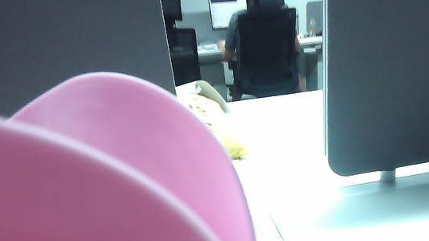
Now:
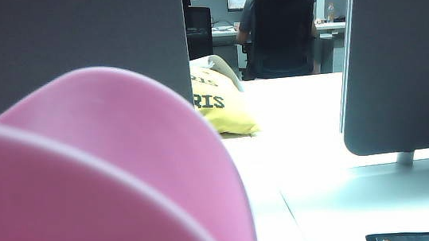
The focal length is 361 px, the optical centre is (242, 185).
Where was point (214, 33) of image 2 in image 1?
[200, 53]
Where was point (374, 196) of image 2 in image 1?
[360, 216]
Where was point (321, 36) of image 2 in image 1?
[304, 50]
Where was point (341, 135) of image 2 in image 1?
[326, 157]
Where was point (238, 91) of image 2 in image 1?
[225, 114]
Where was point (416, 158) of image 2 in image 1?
[398, 176]
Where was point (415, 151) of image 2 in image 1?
[396, 169]
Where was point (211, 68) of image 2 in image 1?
[198, 93]
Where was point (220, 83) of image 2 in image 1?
[208, 109]
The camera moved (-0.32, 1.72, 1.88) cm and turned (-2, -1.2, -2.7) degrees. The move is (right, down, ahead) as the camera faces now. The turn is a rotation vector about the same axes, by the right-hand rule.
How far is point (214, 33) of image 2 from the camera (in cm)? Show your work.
In image 1: (200, 53)
Lens distortion: small
Without the rotation = (200, 53) rotated by (2, 1.2, 2.7) degrees = (214, 37)
Shift in y = 37 - 33 = 4 px, too small to triangulate
Depth ≈ 318.0 cm
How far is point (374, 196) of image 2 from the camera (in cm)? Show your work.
In image 1: (360, 216)
Lens distortion: small
Without the rotation = (360, 216) rotated by (2, 1.2, 2.7) degrees = (367, 209)
Shift in y = 209 - 196 = 13 px
Pixels from centre = 209 - 185 = 24 px
Depth = (focal length × move down - pixels from centre × move ahead) / shift = (361 × 1.72 - 24 × 1.88) / 13 = (620.92 - 45.12) / 13 = 575.8 / 13 = 44.3 cm
